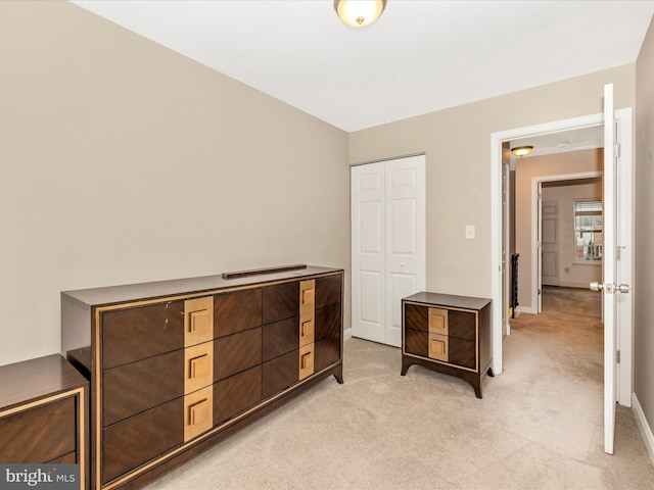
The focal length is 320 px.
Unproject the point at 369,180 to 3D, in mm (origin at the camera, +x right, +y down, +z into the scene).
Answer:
(491, -751, 3752)

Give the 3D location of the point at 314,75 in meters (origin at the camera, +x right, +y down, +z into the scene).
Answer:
(-0.10, -1.31, 2.50)

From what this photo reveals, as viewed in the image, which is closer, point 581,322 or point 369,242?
point 369,242

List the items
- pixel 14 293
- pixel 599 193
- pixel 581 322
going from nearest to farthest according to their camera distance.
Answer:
pixel 14 293 < pixel 581 322 < pixel 599 193

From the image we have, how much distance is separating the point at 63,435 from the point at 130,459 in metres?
0.34

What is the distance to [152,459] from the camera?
1.57m

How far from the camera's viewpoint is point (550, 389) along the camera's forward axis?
8.63 ft

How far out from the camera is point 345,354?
134 inches

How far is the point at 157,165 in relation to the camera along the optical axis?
210 centimetres

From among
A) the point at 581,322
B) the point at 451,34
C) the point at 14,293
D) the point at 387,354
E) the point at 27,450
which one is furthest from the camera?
the point at 581,322

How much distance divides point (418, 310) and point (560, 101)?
204 cm

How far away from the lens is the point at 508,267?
14.6 ft

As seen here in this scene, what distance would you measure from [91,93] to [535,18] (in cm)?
254

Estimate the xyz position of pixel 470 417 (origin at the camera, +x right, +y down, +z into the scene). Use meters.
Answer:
(1.00, 1.19, 2.25)

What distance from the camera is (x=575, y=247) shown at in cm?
734

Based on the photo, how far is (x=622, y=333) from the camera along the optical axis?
7.77 feet

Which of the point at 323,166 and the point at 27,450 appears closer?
the point at 27,450

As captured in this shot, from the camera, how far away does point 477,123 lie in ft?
9.76

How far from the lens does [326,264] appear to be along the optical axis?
3.55m

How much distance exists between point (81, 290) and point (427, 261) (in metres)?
2.85

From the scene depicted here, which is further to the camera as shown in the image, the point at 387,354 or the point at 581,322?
the point at 581,322

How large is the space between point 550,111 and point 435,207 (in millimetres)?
1189

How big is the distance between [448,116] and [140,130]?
265 cm
